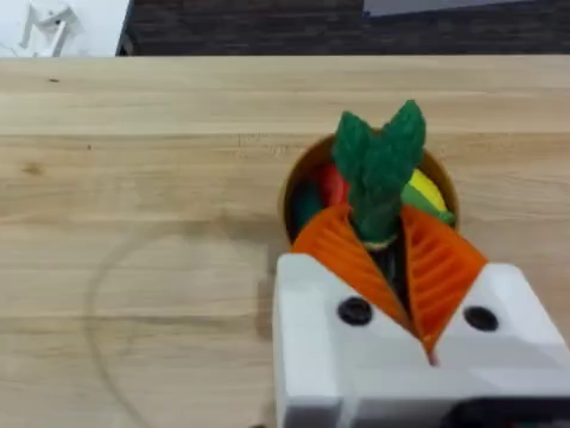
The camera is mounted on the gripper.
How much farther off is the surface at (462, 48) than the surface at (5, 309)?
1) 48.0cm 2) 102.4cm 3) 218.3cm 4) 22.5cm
2
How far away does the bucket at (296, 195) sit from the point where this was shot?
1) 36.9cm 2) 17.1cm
1
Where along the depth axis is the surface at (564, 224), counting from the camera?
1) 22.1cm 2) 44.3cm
2
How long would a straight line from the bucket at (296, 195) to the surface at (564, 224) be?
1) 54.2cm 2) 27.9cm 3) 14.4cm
2
